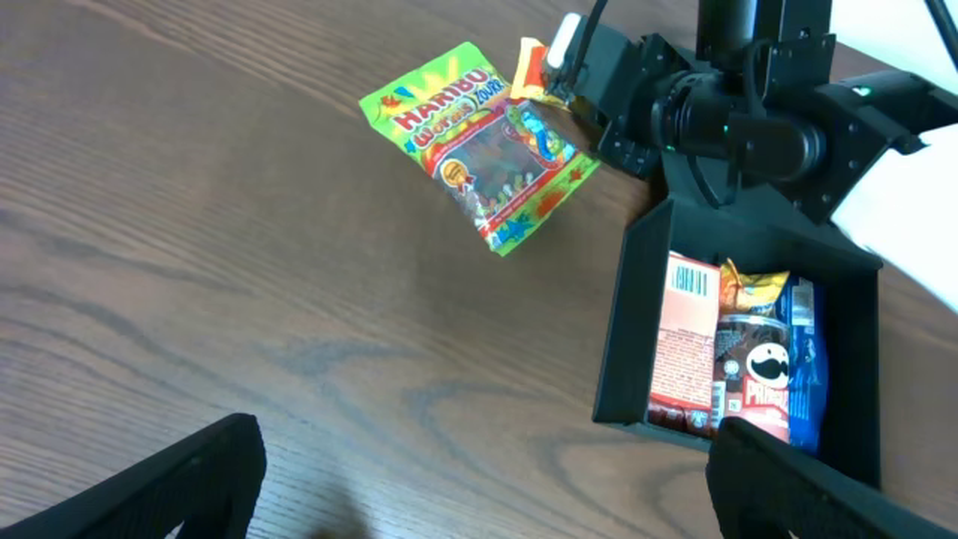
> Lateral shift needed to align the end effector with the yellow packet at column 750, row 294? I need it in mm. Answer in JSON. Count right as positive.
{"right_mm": 230}
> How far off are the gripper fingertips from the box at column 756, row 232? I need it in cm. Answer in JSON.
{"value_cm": 38.7}
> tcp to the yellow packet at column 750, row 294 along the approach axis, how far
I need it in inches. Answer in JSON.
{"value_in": 11.6}
